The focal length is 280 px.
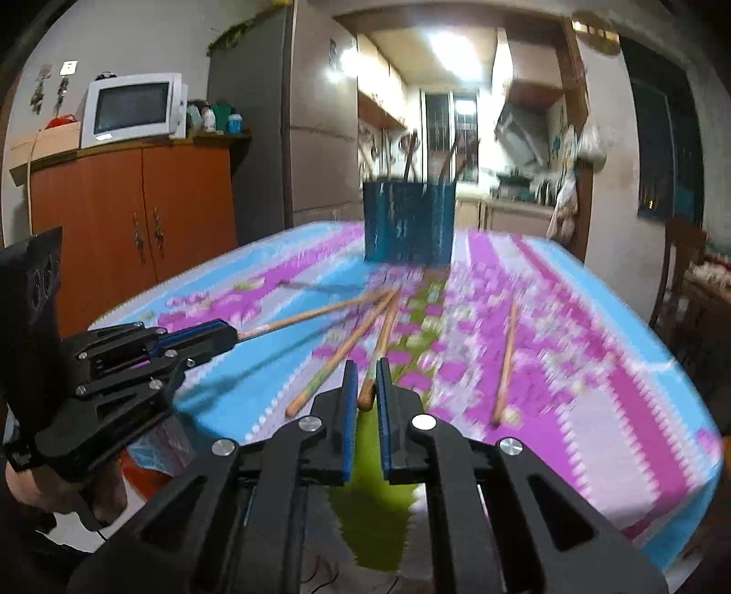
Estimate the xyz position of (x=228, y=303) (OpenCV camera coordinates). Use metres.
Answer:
(-0.177, 0.001, 0.328)

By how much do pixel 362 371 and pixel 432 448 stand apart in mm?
142

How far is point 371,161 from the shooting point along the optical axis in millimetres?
2988

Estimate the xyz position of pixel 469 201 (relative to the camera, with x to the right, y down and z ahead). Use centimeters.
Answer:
(115.4, -113.1, 286.3)

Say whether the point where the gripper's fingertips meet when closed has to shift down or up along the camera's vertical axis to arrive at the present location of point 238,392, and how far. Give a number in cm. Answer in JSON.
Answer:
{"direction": "down", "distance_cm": 2.9}

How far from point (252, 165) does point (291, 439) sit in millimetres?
1214

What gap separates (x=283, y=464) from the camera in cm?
6.0

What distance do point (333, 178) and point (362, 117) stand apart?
1.969m

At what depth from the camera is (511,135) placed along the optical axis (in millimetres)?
2081

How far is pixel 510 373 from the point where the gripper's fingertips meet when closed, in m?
0.130

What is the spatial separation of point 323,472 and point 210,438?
129 millimetres

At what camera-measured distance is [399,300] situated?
0.322 metres

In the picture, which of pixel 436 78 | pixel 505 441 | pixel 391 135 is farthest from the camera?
pixel 391 135

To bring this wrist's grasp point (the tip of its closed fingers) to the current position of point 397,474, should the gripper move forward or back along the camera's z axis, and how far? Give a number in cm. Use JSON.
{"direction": "back", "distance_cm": 6.4}

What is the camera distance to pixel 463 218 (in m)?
2.954

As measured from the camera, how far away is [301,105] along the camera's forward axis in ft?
2.915

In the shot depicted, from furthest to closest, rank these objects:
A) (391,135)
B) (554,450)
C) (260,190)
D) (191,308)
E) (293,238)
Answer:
1. (391,135)
2. (260,190)
3. (293,238)
4. (191,308)
5. (554,450)

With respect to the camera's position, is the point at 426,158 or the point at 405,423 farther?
the point at 426,158

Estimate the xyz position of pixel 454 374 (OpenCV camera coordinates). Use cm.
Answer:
(6.6, 5.4, 19.9)

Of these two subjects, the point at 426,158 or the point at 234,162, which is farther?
the point at 426,158

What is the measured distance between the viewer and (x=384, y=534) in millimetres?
98

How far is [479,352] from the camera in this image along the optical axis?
8.78 inches

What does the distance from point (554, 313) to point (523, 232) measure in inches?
60.64

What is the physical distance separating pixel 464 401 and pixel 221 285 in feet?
1.217

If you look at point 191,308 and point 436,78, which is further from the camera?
point 436,78

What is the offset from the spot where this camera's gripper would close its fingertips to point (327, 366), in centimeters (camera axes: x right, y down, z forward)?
(-3.2, 1.3, 8.5)

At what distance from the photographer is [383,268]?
1.421 feet
